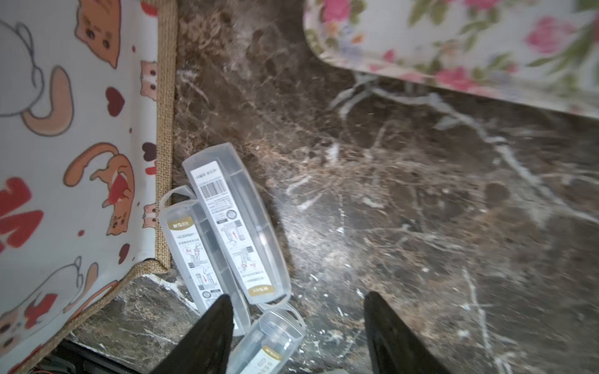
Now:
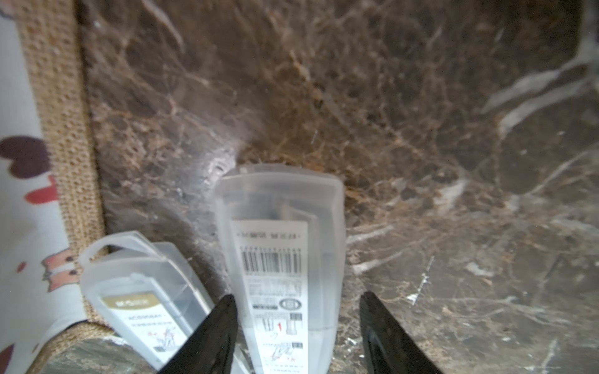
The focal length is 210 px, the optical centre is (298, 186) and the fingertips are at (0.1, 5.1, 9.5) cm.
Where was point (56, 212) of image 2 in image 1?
[154, 180]
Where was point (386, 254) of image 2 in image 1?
[313, 196]
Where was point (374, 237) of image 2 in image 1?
[303, 184]
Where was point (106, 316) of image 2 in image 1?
[167, 240]
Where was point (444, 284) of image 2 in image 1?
[356, 217]
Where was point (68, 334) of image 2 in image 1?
[145, 264]
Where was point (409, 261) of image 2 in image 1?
[327, 200]
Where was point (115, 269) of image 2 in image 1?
[175, 206]
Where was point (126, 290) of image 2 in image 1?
[179, 215]
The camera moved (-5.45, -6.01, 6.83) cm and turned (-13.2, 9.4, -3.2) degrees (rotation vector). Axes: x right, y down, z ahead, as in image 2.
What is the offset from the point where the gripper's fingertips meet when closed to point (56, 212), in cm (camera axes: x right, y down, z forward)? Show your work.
Same point in image 1: (154, 180)
Lens distortion: small
Without the rotation = (154, 180) rotated by (13.2, -9.4, 3.2) degrees = (90, 115)
Shift in y = 115 - 212 = -97 px
Pixels from centre = 115 - 186 = -71 px
Depth = (focal length · move down - pixels from centre · move ahead) / shift = (210 · (-6.01) - (-71) · 6.83) / (-97) = (-1262.1 - (-484.93)) / (-97) = -777.17 / (-97) = 8.0 cm
Right of the camera = (x - centre x) · depth / focal length = (56 - 298) · 8.0 / 210 = -9.2 cm
Down from the camera = (y - centre y) · depth / focal length = (212 - 186) · 8.0 / 210 = 1.0 cm
From the fingertips = (right, down, depth) - fingertips = (-9.2, 1.0, 8.0) - (0.1, 5.1, 9.5) = (-9.3, -4.1, -1.5) cm
If I closed now, would that point be between the fingertips? no
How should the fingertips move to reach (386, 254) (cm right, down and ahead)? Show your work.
Same point in image 1: (313, 196)
Lens distortion: small
Without the rotation = (313, 196) rotated by (13.2, -9.4, 3.2) degrees = (279, 147)
Shift in x = 279 - 386 = -107 px
Pixels from centre = 279 - 298 = -19 px
Depth = (focal length · move right - pixels from centre · move ahead) / shift = (210 · (-5.45) - (-19) · 6.83) / (-107) = (-1144.5 - (-129.77)) / (-107) = -1014.73 / (-107) = 9.5 cm
Right of the camera ≈ 4.0 cm
Down from the camera ≈ 2.9 cm
From the fingertips = (right, down, depth) - fingertips = (4.0, 2.9, 9.5) - (0.1, 5.1, 9.5) = (3.9, -2.2, 0.0) cm
If I closed now, would that point be between the fingertips? no
